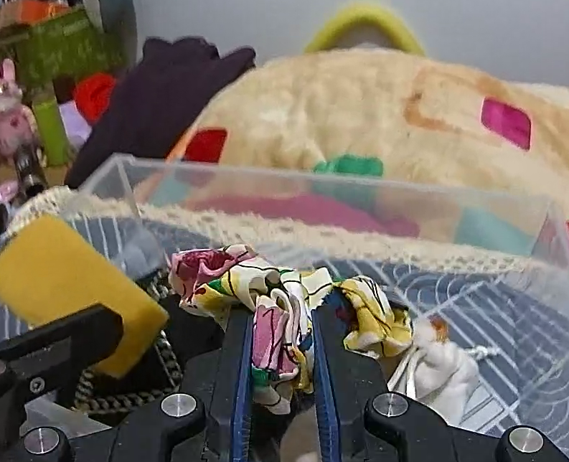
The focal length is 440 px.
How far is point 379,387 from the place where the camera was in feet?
0.283

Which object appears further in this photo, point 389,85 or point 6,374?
point 389,85

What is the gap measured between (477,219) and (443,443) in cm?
17.4

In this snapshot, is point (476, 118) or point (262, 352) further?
point (476, 118)

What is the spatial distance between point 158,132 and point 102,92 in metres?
0.433

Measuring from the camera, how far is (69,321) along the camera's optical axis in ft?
0.389

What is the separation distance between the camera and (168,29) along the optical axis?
5.096 feet

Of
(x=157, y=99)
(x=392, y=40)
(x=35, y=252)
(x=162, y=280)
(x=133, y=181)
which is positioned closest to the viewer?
(x=35, y=252)

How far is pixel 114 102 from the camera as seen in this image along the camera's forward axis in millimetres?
728

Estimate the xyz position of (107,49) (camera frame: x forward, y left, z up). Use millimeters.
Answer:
(1500, 676, 687)

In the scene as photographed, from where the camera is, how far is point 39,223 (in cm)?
15.1

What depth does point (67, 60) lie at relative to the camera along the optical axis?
52.66 inches

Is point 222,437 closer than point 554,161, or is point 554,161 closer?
point 222,437

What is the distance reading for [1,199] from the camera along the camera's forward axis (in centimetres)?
75.9

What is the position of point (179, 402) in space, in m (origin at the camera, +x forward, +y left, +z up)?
(0.078, 0.020, -0.033)

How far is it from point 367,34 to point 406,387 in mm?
1397

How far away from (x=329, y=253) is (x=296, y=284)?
0.150m

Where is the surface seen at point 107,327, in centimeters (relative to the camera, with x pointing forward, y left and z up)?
(12.9, 5.5, -3.0)

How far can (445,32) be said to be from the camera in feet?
4.098

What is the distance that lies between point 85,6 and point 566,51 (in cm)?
166.8

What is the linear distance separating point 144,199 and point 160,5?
152.9cm

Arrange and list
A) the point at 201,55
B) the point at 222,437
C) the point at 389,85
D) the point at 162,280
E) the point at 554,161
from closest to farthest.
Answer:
the point at 222,437 < the point at 162,280 < the point at 554,161 < the point at 389,85 < the point at 201,55

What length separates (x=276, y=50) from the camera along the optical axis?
4.878 feet
